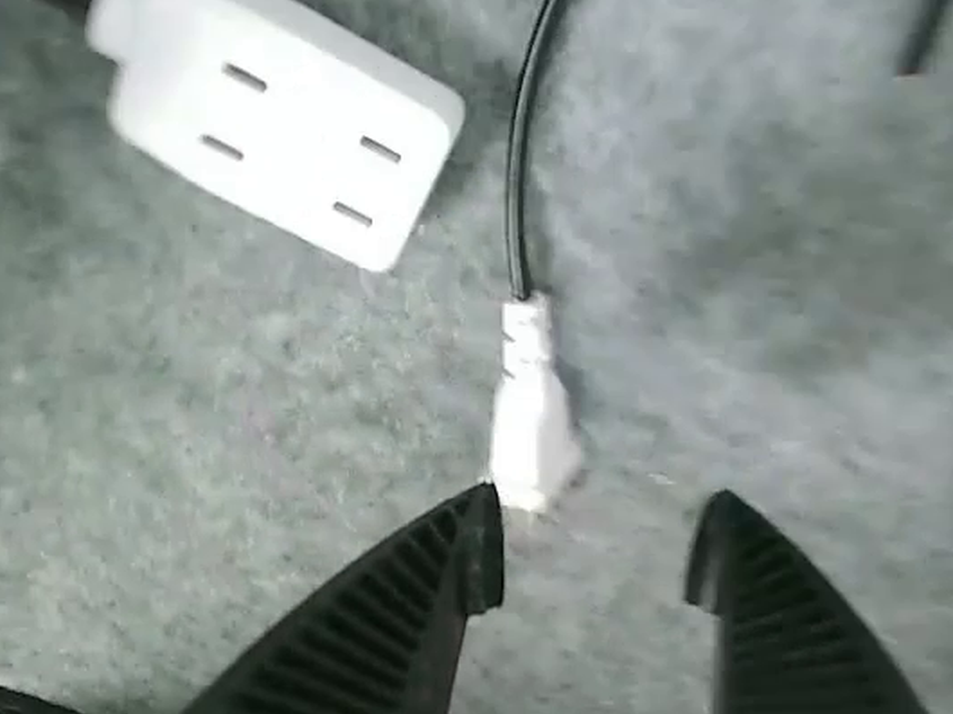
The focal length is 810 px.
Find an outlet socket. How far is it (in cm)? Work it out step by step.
Position in the image: (276, 110)
Edge pixels: (213, 195), (306, 8)
Size in the image = sqrt((306 - 213)^2 + (195 - 8)^2) = 209 px
True size ≈ 3.1 cm
Depth = focal length * true size / size in the image = 810 * 3.1 / 209 = 12.0 cm
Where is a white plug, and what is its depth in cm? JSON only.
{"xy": [531, 410], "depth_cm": 15.8}
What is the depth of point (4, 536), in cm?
19.3
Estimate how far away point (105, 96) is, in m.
0.137
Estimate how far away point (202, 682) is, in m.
0.221
